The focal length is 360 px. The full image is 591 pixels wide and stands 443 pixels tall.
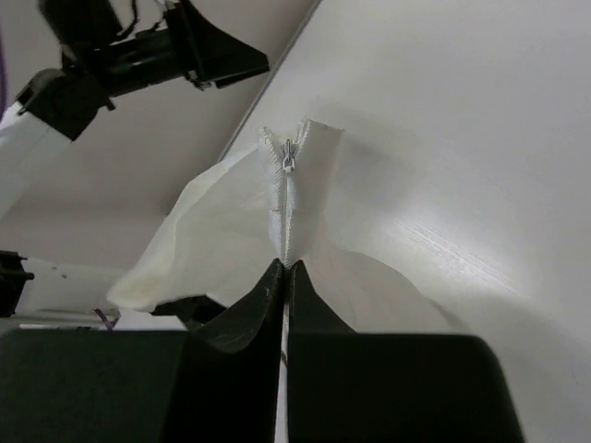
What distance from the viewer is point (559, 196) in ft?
1.420

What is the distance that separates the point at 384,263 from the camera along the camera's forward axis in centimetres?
54.0

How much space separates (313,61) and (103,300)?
59.0cm

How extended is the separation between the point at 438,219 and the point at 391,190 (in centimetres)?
8.7

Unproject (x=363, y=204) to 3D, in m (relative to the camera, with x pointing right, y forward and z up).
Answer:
(0.096, 0.588, 0.023)

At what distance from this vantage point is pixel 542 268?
1.387ft

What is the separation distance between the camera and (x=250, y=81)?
0.855 m

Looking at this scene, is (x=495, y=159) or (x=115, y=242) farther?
(x=115, y=242)

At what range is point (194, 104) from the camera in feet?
2.633

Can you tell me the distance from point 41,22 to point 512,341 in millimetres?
827

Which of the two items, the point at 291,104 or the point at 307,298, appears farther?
the point at 291,104

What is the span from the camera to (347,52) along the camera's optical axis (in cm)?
69.7

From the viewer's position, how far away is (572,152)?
437 mm

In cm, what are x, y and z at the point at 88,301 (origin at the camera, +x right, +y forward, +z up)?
(-31.4, 52.3, -12.0)

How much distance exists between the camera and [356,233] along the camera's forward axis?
22.87 inches

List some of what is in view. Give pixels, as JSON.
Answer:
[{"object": "small zipper", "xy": [288, 157]}]

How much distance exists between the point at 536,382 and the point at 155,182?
2.609 ft

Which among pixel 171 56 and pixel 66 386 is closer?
pixel 66 386
